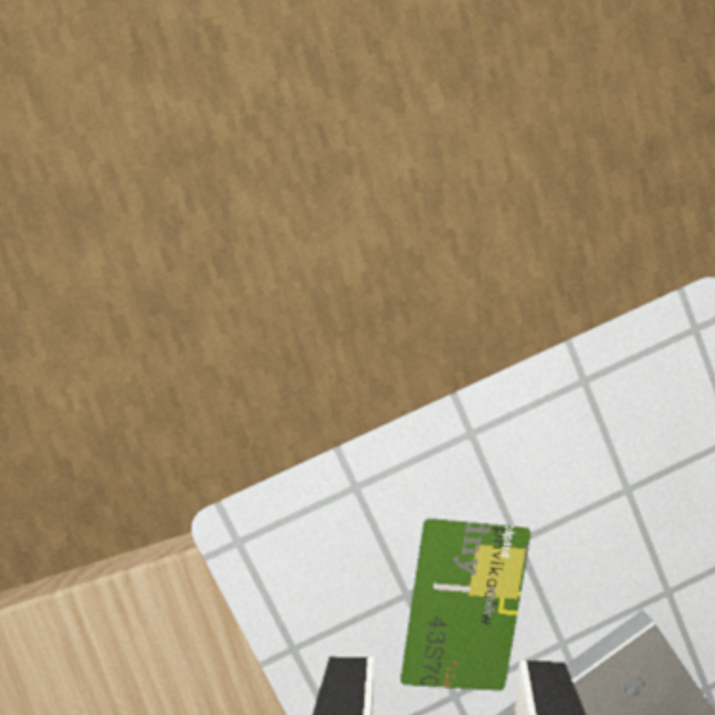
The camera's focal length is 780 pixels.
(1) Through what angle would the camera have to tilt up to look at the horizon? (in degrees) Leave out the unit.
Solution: 82
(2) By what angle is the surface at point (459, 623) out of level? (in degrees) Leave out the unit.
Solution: 0
